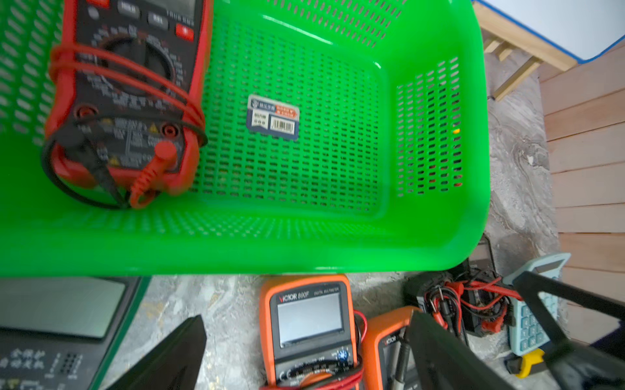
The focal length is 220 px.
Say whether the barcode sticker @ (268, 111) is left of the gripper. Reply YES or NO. YES
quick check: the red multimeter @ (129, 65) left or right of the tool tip left
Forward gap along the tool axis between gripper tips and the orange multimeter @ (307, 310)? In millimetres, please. 62 millimetres
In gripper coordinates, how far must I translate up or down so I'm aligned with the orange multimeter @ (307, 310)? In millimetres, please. 73 millimetres down
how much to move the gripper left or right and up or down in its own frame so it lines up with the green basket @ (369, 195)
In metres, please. 0.075 metres right, 0.026 metres down
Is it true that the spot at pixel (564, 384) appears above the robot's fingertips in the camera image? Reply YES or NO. NO
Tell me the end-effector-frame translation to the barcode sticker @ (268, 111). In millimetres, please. 39 millimetres left, 62 millimetres up, 172 millimetres forward
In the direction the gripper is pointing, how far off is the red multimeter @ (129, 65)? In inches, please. 3.3 inches
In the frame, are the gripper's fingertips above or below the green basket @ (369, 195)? below
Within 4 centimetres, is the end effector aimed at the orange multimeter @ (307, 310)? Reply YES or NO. NO
